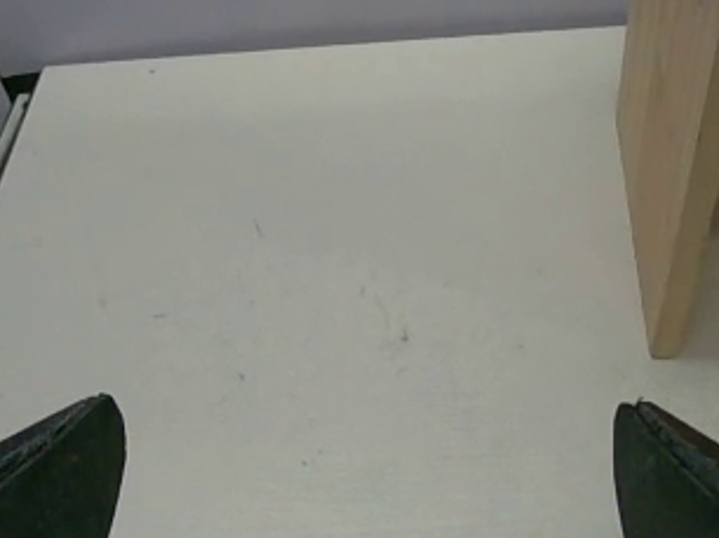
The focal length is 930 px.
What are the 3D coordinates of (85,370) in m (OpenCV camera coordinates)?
(-0.160, 0.060, 0.547)

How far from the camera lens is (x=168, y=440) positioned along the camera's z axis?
1.666 feet

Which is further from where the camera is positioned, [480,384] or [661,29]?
[480,384]

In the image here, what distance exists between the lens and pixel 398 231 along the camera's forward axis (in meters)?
0.59

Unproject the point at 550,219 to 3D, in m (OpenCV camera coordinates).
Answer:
(0.121, -0.031, 0.578)

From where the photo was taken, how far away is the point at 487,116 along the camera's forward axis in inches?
25.52

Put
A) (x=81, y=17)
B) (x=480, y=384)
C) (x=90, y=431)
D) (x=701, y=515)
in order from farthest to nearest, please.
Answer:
(x=81, y=17) > (x=480, y=384) > (x=90, y=431) > (x=701, y=515)

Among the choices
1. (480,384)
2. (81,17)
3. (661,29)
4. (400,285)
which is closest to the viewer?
(661,29)

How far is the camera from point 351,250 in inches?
22.92

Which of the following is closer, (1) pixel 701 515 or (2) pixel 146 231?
(1) pixel 701 515

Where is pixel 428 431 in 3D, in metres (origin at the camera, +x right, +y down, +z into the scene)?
(0.037, 0.087, 0.490)

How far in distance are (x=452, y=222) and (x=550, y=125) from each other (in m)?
0.11

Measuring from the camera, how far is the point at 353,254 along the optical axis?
1.900 ft

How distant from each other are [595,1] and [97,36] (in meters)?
0.38

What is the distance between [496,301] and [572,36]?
0.26 m

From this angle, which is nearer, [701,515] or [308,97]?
[701,515]

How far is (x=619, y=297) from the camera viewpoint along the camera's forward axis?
20.94 inches

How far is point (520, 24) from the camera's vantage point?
70.8cm

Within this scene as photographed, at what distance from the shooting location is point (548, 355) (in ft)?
1.68

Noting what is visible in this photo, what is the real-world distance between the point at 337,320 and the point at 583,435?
0.521 feet

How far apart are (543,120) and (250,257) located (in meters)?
0.22

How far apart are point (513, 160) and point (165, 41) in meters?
0.30

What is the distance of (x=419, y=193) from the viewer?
1.993ft
